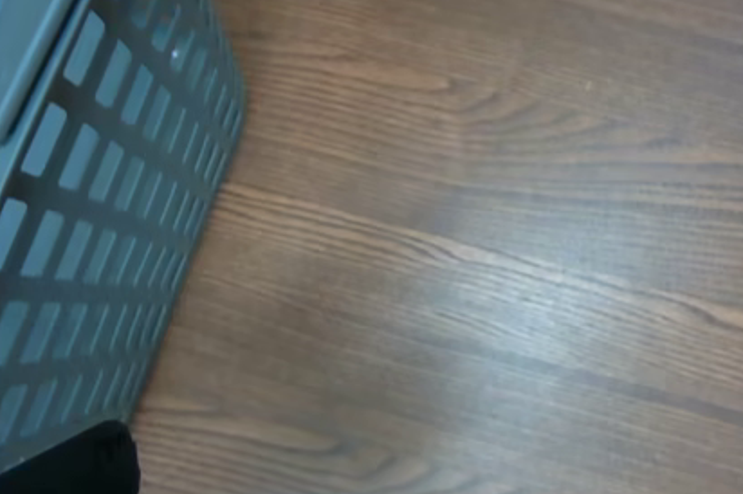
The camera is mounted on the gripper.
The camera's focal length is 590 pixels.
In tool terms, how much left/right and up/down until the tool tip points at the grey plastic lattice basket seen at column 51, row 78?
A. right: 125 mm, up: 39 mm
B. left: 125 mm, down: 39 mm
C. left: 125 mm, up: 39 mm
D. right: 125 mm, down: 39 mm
C. left: 125 mm, up: 39 mm
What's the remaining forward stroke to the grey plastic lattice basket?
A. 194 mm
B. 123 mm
B. 123 mm
